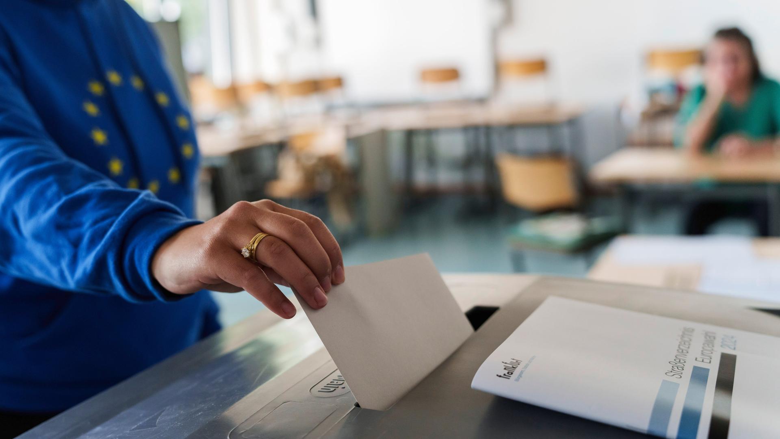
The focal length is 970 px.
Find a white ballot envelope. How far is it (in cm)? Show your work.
Position in the image: (389, 327)
Edge pixels: (341, 373), (440, 277)
Apparent size = √((440 − 341)² + (373 − 277)²) = 138 px
Real size ≈ 11.5 cm
Depth = focal length × real size ÷ apparent size = 970 × 11.5 ÷ 138 = 80.8 cm
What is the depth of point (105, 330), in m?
1.038
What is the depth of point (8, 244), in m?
0.891
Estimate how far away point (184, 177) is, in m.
1.182
